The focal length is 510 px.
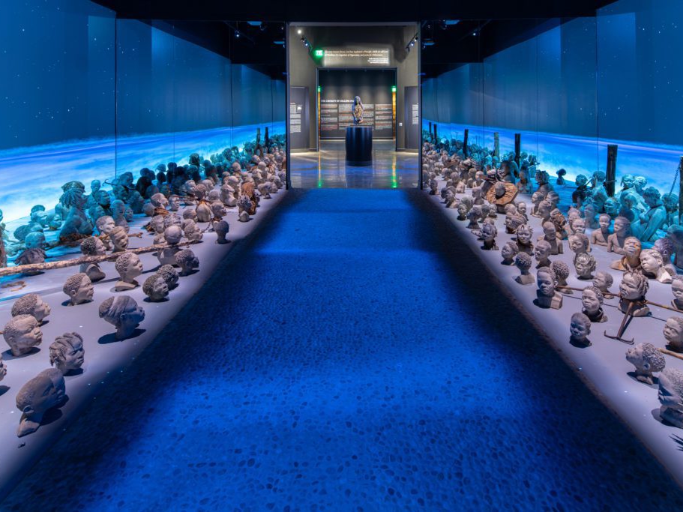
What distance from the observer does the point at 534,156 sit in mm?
8598

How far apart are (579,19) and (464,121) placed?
2821mm

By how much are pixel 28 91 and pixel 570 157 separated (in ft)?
23.6

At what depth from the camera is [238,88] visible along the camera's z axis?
949cm

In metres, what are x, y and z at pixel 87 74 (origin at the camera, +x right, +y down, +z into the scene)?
(-3.01, -2.15, 6.16)

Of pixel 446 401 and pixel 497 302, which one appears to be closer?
pixel 446 401

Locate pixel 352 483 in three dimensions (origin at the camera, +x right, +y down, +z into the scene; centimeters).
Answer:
(4, 73, 165)

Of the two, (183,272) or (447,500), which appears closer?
(447,500)

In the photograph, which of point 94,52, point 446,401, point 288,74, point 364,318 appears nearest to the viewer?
point 446,401

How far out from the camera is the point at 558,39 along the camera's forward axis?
734cm

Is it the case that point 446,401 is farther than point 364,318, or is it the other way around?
point 364,318

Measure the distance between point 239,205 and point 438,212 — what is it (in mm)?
2516

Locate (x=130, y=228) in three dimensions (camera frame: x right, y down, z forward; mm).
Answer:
(-2420, -319, 5955)

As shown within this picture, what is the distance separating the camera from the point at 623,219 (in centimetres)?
429

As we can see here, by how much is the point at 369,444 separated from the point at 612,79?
6.33 meters

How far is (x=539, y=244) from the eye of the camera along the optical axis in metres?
3.78

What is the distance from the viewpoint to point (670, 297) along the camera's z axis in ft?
10.8

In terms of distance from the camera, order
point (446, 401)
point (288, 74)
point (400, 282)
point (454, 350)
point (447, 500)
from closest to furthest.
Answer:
point (447, 500) < point (446, 401) < point (454, 350) < point (400, 282) < point (288, 74)

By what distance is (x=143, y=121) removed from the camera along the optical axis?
7.48 meters

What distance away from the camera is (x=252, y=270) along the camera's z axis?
13.7 ft

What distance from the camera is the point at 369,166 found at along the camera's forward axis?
12.2m

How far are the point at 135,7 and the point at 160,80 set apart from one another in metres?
1.14

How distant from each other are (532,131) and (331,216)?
13.6 ft
